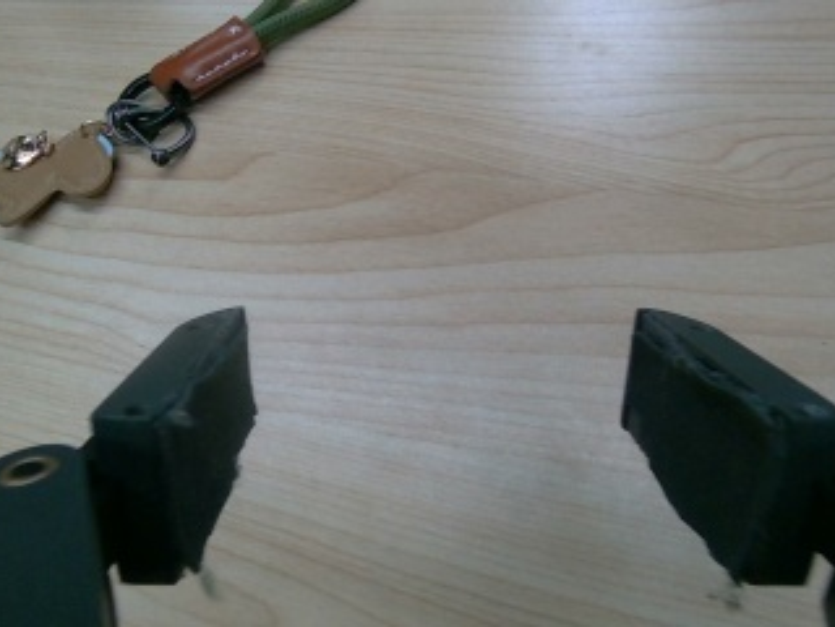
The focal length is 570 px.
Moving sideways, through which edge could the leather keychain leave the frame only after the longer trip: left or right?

Right

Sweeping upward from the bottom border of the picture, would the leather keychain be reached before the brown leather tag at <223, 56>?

Yes

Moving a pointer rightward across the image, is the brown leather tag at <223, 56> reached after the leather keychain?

Yes

